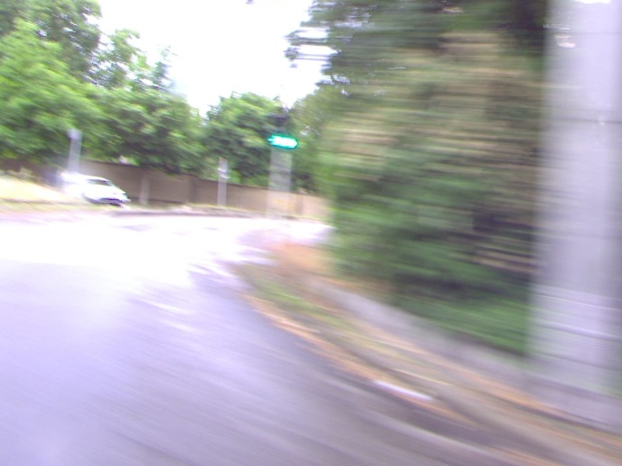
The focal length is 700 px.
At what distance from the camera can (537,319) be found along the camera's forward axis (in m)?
5.30

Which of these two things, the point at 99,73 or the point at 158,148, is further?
the point at 99,73

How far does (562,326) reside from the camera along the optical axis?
15.4ft

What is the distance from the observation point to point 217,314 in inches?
334

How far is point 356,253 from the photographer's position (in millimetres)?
9311

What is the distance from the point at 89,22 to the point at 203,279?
200 ft

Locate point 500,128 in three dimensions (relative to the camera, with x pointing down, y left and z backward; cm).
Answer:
(-94, -176, -626)

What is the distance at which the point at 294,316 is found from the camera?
325 inches

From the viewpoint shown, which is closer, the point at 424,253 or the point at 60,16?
the point at 424,253

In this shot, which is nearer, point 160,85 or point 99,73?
point 160,85

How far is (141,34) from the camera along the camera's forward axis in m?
67.4

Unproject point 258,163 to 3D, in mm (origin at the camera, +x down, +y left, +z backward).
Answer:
(-4445, 3325, -47600)

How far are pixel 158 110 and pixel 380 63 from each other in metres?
38.6

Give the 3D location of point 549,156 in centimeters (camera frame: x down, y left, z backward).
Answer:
(-67, -216, -605)

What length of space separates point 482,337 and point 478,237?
1.15 meters

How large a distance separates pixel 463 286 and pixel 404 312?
40.1 inches

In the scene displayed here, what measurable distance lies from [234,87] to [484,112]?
44080 mm

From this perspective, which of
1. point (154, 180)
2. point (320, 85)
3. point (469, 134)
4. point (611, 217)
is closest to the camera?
point (611, 217)

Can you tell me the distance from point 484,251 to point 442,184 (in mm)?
921

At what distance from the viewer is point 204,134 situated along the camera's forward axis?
156ft

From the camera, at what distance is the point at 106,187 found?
1509 inches

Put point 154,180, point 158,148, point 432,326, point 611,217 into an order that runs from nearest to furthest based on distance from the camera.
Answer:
1. point 611,217
2. point 432,326
3. point 158,148
4. point 154,180

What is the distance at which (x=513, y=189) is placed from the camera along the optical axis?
5.75m
